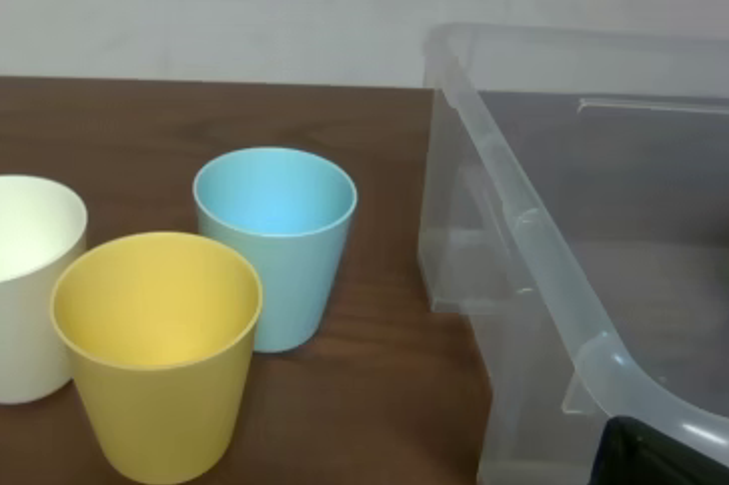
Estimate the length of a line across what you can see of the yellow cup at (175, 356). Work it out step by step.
Physical size ~ 9.9 cm
Endpoints: (133, 237), (213, 464)
Apparent size = sqrt((213 - 133)**2 + (464 - 237)**2) = 241 px
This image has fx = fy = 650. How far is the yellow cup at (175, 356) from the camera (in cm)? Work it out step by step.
Distance from the camera = focal length * physical size / apparent size = 650 * 9.9 / 241 = 26.7 cm
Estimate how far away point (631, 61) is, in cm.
34.8
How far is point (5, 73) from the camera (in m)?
0.591
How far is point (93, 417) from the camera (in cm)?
24.8
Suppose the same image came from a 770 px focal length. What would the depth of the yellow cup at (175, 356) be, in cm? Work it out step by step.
Distance from the camera = focal length * physical size / apparent size = 770 * 9.9 / 241 = 31.6 cm
